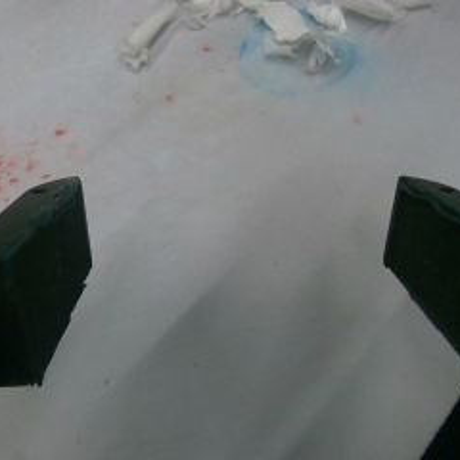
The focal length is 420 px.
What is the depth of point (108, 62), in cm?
18.0
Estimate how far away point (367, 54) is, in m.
0.157
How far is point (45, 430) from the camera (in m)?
0.113
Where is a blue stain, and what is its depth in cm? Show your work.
Location: (276, 75)
Edge pixels: (239, 53), (354, 75)
Apparent span = √((354 − 239)² + (75 − 53)²) = 117 px
True span ≈ 4.6 cm
Depth = focal length × true span / apparent span = 420 × 4.6 / 117 = 16.5 cm
